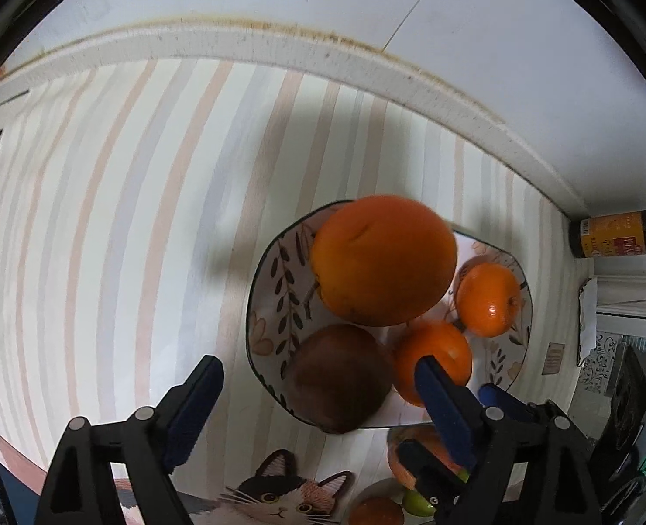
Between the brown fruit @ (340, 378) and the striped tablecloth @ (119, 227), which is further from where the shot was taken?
striped tablecloth

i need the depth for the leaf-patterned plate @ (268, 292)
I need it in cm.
16.2

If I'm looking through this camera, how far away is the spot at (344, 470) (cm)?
18.8

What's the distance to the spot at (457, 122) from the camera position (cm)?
22.1

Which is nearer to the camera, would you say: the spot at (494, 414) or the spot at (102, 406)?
spot at (494, 414)

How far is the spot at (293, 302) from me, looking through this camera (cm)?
17.7

